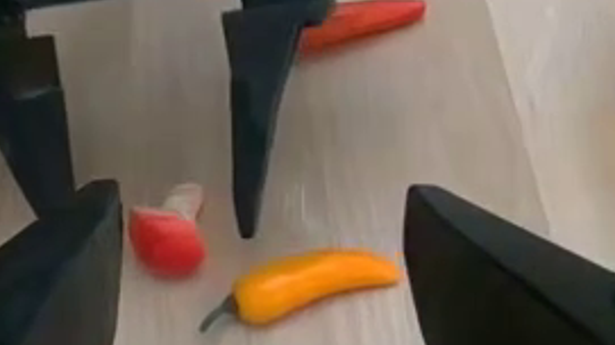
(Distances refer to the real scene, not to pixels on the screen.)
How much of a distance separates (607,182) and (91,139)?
177 mm

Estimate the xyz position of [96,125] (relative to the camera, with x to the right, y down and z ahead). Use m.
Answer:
(-0.081, -0.018, 0.274)

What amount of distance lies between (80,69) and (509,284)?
23.7 cm

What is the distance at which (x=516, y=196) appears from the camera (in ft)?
0.828

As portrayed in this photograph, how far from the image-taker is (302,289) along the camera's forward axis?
232mm

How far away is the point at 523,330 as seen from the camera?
8.1 centimetres

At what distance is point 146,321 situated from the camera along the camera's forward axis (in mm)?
240

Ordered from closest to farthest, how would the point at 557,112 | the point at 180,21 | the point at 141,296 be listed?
1. the point at 141,296
2. the point at 557,112
3. the point at 180,21

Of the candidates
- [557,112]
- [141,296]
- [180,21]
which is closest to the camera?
[141,296]

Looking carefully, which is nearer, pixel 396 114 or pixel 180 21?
pixel 396 114

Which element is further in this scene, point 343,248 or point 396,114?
point 396,114

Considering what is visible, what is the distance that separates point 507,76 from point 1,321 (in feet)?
0.772

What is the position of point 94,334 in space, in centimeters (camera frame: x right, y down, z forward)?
(-2.6, 1.9, 8.8)

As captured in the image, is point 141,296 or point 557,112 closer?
point 141,296

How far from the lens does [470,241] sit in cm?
9.1

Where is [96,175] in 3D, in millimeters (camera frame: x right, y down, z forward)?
(-78, 1, 264)

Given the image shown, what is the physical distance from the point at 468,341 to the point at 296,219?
0.163 meters

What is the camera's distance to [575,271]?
85 mm

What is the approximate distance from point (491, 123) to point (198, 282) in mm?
113

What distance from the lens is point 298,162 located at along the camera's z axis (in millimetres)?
262

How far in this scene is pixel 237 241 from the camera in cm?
25.0

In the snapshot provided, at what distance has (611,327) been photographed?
7.3cm

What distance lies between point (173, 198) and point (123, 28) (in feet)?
0.282
